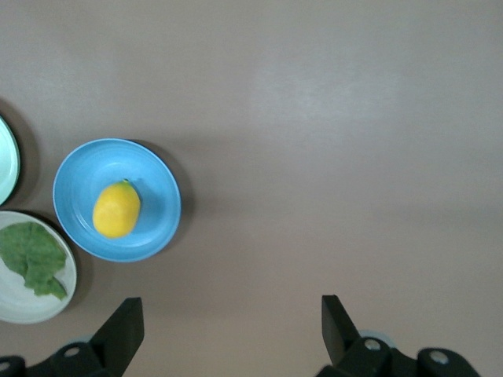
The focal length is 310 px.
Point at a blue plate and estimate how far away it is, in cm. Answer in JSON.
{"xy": [100, 162], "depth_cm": 47.3}
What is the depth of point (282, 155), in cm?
47.6
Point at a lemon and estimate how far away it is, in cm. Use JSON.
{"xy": [115, 211], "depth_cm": 43.2}
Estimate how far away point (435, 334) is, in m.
0.540
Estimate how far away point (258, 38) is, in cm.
44.1
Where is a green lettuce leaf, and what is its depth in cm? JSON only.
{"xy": [30, 251], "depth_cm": 50.1}
